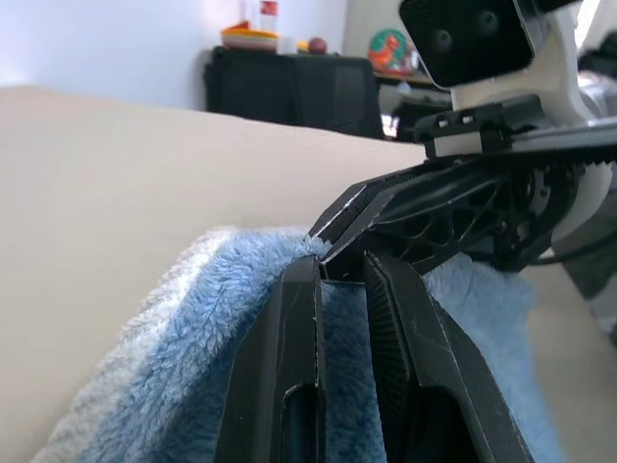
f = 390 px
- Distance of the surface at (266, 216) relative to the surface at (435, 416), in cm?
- 25.2 centimetres.
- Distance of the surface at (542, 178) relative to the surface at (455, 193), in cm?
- 4.3 centimetres.
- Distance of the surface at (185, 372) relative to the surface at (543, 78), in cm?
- 14.7 centimetres.
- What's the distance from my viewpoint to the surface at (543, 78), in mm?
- 134 millimetres.
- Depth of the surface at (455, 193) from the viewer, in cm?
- 11.3 centimetres.
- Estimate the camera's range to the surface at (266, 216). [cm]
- 30.2 centimetres.
